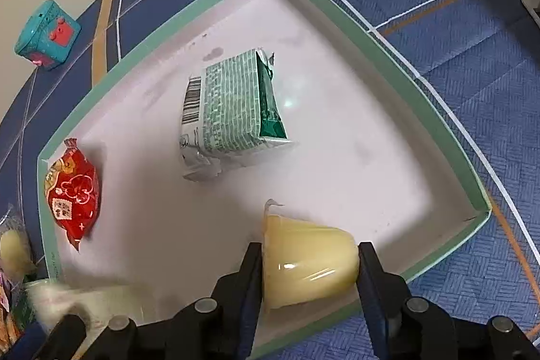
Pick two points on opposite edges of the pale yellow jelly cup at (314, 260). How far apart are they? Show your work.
Actual span ≈ 3.6 cm
Edges: (263, 260), (358, 260)
Span in pixels = 358 − 263 = 95 px
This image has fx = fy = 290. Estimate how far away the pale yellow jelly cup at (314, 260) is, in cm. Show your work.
Depth = focal length × actual span / span in pixels = 290 × 3.6 / 95 = 11.0 cm
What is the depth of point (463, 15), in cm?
16.3
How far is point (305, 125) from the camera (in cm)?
16.8
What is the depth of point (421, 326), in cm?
6.8
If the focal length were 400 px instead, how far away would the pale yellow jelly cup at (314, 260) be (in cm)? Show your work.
Depth = focal length × actual span / span in pixels = 400 × 3.6 / 95 = 15.2 cm
